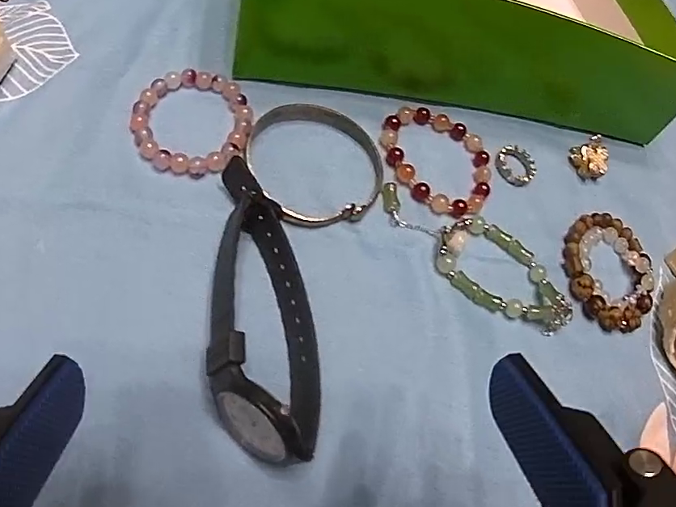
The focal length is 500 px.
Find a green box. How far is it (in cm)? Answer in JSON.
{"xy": [521, 22], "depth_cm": 19.2}
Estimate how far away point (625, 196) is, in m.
0.24
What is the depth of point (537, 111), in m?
0.24
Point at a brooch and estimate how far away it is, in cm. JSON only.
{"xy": [589, 157], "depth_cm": 23.4}
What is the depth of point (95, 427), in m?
0.15
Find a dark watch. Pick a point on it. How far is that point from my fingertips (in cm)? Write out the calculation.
Where the fingertips would meet: pixel (284, 345), depth ≈ 13.1 cm
Dark watch: pixel (274, 431), depth ≈ 13.6 cm
Ahead = object depth − fingertip depth = 13.6 − 13.1 = 0.5 cm
Right of the fingertips ≈ -0.3 cm
Down from the fingertips ≈ 2.8 cm
Total distance = √(ahead² + right² + down²) = √(0.5² + (-0.3)² + 2.8²) = 2.9 cm
